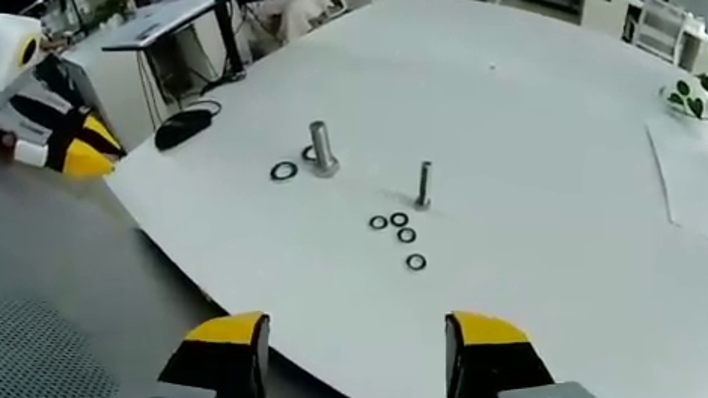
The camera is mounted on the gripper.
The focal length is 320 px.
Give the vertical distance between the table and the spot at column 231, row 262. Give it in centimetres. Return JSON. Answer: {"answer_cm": 0.0}
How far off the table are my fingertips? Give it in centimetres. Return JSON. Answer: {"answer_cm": 13.6}
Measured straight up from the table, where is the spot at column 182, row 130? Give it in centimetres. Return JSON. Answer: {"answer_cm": 1.6}
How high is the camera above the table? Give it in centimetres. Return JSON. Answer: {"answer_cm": 26.5}
